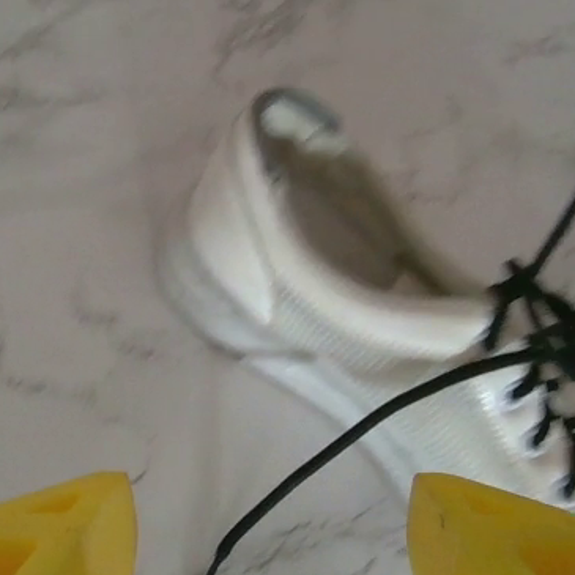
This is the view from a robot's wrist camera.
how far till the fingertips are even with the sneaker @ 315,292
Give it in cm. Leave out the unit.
10.1
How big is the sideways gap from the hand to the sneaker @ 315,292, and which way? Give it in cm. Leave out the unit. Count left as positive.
-1.3
